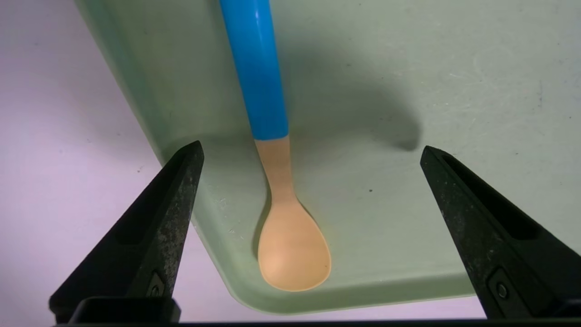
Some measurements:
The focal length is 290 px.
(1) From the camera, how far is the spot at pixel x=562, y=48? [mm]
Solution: Roughly 110 mm from the viewpoint.
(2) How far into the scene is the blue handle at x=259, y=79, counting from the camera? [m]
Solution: It's roughly 0.100 m from the lens.
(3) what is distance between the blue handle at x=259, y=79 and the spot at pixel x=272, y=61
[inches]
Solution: Roughly 0.3 in in a straight line.
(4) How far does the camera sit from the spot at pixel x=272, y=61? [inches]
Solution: Around 3.8 in.
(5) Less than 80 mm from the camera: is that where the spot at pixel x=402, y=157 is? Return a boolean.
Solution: false
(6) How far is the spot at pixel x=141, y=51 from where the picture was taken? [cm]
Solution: That's 11.0 cm.
